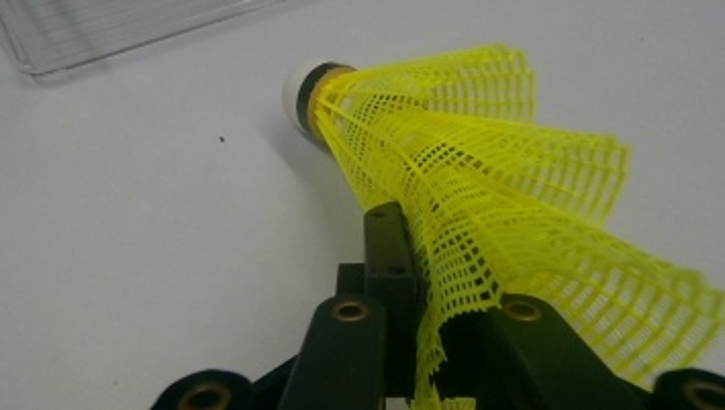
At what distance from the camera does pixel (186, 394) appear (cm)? 5.4 cm
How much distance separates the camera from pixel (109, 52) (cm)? 18.8 cm
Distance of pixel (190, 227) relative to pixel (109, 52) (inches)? 3.9 in
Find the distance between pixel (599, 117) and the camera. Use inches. 7.1 in
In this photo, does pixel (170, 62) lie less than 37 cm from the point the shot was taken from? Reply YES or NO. YES
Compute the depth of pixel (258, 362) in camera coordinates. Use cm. 11.7 cm
